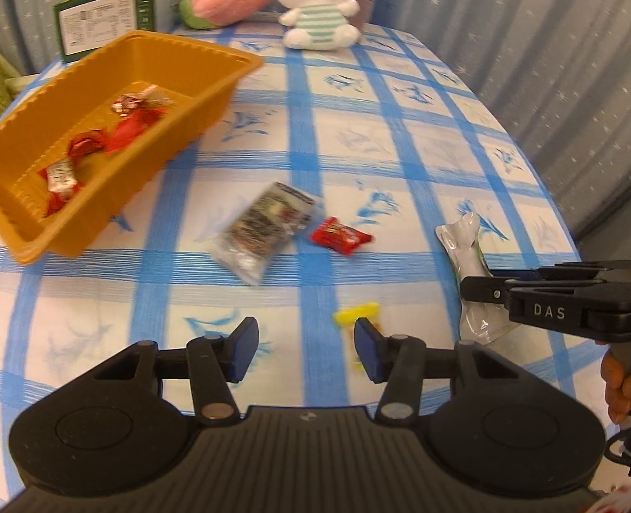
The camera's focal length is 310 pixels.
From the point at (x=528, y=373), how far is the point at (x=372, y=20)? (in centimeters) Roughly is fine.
81 centimetres.
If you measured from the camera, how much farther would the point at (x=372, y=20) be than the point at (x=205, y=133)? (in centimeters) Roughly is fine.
31 centimetres.
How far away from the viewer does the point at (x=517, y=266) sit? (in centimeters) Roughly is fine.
26 centimetres.
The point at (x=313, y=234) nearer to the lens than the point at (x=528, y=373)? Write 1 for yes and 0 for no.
0
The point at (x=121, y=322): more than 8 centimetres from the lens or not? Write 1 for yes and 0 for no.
1
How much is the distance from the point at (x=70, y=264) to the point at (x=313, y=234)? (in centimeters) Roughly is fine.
20 centimetres.
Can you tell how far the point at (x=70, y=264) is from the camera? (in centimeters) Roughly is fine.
18 centimetres.
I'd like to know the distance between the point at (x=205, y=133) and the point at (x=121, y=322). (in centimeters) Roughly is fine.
20 centimetres.
